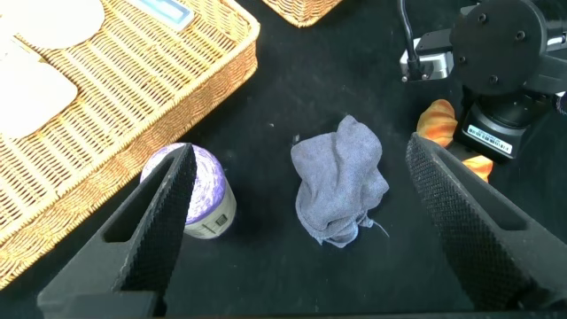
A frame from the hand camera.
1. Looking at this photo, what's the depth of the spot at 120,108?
34.1 cm
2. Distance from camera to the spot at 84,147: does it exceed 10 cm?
Yes
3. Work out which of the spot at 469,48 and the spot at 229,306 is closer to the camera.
The spot at 469,48
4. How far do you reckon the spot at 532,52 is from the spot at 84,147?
41.4 cm
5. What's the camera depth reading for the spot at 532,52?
18.6 cm
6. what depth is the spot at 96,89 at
34.6 cm
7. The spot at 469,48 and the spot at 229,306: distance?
30.5 cm
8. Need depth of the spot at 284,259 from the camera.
29.8 cm
